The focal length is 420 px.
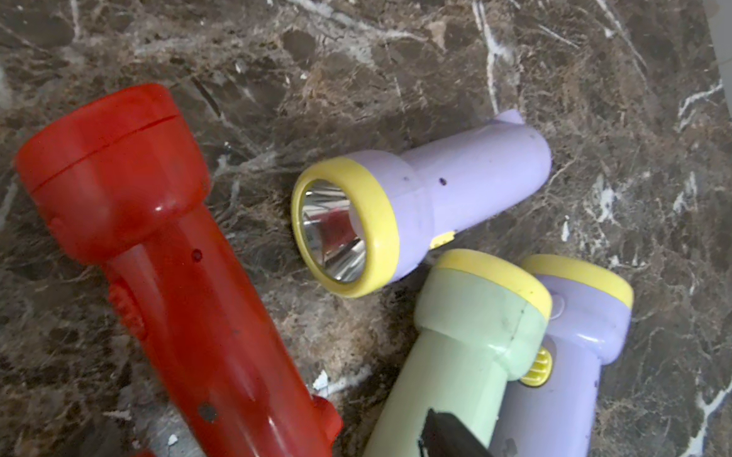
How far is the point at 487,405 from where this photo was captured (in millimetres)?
171

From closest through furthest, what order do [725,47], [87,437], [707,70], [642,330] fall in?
[87,437] < [642,330] < [707,70] < [725,47]

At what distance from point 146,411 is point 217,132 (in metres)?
0.093

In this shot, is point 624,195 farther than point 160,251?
Yes

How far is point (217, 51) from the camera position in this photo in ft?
0.495

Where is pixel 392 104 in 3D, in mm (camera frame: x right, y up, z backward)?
(10, 55, -203)

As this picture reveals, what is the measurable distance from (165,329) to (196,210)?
0.101 ft

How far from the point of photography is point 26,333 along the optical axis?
0.108 metres

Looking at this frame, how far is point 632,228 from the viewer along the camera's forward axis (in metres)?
0.319

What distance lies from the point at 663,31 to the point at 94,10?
0.406m

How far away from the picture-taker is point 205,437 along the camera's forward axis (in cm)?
11.4

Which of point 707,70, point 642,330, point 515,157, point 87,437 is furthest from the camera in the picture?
point 707,70

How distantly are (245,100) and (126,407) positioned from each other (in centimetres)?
11.0

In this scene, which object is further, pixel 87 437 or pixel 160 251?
pixel 160 251

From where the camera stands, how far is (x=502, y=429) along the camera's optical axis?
0.199 m

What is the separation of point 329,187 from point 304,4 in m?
0.086

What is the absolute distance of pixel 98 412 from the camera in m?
0.119

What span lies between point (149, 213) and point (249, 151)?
0.212 feet

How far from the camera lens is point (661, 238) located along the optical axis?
0.339 m

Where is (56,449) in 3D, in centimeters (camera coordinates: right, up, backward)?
(-9.1, -6.2, -11.2)

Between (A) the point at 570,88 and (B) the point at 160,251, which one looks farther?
(A) the point at 570,88

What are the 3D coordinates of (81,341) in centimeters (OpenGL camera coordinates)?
(-8.8, -3.3, -11.7)

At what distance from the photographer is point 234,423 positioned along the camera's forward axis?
0.374 ft
